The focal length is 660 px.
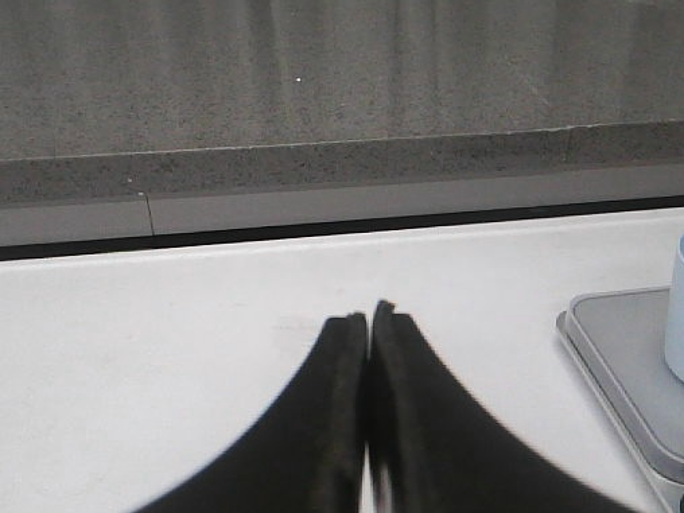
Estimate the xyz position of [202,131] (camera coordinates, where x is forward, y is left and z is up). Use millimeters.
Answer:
(574, 121, 109)

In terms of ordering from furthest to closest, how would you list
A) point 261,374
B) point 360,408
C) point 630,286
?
1. point 630,286
2. point 261,374
3. point 360,408

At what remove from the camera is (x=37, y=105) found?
62.9cm

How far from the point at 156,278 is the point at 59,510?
212 millimetres

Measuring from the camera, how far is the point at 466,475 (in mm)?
71

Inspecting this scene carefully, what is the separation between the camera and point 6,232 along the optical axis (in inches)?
22.64

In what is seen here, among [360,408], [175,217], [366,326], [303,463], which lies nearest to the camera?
[303,463]

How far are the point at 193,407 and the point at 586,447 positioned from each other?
0.816 ft

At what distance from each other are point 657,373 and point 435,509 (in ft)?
1.29

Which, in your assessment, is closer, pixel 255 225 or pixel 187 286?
pixel 187 286

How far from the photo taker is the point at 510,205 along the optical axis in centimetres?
62.1

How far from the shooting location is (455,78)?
26.73 inches

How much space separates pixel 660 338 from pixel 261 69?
48.0 centimetres

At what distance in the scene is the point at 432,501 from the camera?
0.07m

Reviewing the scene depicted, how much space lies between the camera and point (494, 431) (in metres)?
0.08

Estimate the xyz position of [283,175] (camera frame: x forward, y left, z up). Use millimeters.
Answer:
(565, 50, 69)

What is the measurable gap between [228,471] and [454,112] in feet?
1.85

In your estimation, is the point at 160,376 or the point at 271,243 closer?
the point at 160,376

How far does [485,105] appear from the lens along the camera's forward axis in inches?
24.19

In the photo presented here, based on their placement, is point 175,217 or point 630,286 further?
point 175,217

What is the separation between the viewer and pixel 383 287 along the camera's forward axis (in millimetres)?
544

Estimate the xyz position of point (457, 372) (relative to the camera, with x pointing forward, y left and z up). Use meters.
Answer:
(0.465, -0.080, -0.080)

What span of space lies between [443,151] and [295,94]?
0.17m
